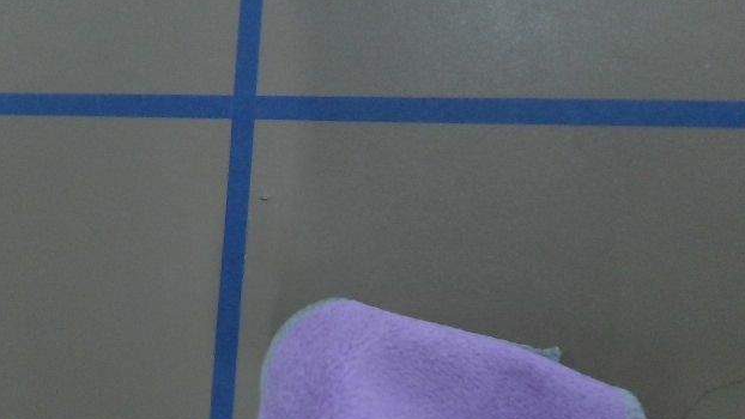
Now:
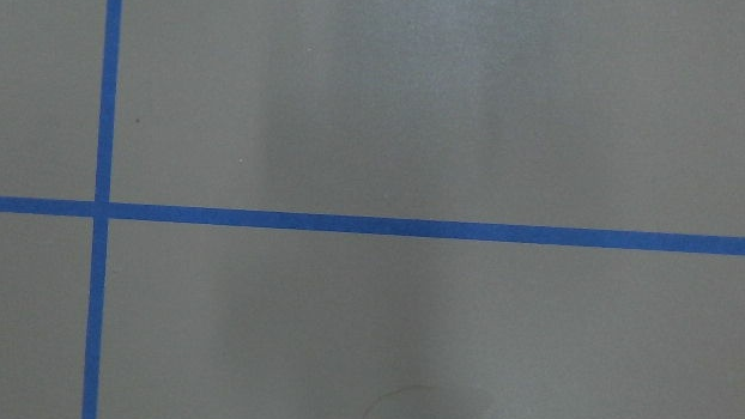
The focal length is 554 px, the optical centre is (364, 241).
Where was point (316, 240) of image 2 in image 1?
[590, 140]
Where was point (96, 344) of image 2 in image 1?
[233, 310]
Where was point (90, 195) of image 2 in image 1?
[231, 88]
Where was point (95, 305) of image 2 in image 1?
[232, 252]
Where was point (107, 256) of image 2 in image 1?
[251, 177]
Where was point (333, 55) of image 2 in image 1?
out of view
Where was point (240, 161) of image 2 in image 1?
[461, 24]
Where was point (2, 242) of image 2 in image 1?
[94, 161]
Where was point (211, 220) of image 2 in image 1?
[416, 117]
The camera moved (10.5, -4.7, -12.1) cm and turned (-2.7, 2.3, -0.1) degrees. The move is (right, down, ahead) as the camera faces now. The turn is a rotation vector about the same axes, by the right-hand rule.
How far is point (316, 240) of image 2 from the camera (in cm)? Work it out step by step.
Same point in image 1: (590, 140)
Lens distortion: small
Without the rotation = (590, 140) rotated by (2.7, -2.3, 0.1) degrees = (567, 115)
Disparity in x = 567 − 316 = 251 px
Pixels from centre = 567 − 364 = 203 px
Depth = (focal length × move right − pixels from centre × move ahead) / disparity = (554 × 10.5 − 203 × (-12.1)) / 251 = (5817 − (-2456.3)) / 251 = 8273.3 / 251 = 33.0 cm
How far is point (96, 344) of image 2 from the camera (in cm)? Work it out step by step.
Same point in image 1: (233, 310)
Lens distortion: small
Without the rotation = (233, 310) rotated by (2.7, -2.3, 0.1) degrees = (210, 284)
Disparity in x = 210 − 96 = 114 px
Pixels from centre = 210 − 364 = -154 px
Depth = (focal length × move right − pixels from centre × move ahead) / disparity = (554 × 10.5 − (-154) × (-12.1)) / 114 = (5817 − 1863.4) / 114 = 3953.6 / 114 = 34.7 cm
